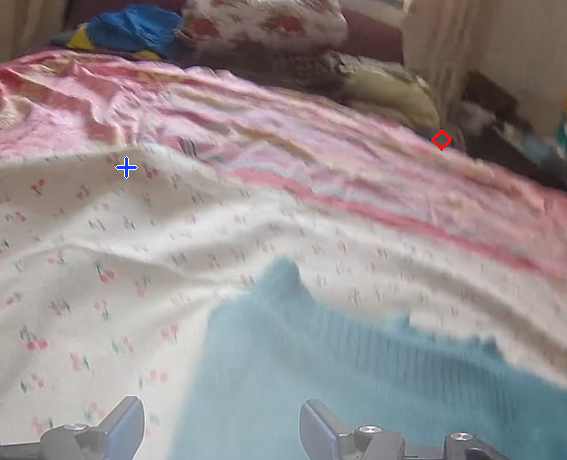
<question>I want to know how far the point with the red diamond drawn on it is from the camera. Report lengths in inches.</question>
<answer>64.1 inches</answer>
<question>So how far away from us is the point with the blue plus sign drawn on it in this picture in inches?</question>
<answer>14.8 inches</answer>
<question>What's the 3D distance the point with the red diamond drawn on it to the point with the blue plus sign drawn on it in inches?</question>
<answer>59.7 inches</answer>
